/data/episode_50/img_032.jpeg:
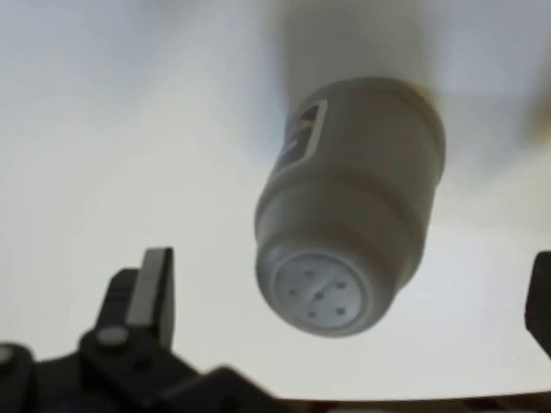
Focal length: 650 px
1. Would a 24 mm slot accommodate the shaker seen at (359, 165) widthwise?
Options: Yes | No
No
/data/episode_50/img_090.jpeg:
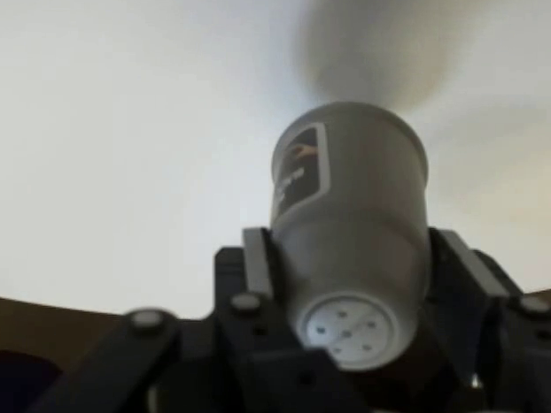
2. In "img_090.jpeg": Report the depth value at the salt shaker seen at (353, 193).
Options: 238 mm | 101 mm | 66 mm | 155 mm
155 mm
